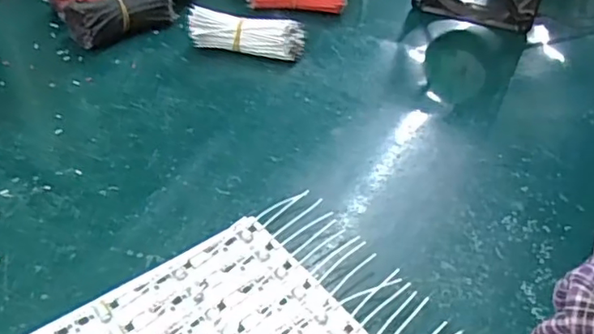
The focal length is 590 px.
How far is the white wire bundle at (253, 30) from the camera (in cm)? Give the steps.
Edge pixels: (187, 26), (305, 43)
Physical span ≈ 10.6 cm
Span in pixels = √((305 − 187)² + (43 − 26)²) = 119 px
Distance = focal length × physical span / span in pixels = 590 × 10.6 / 119 = 52.6 cm
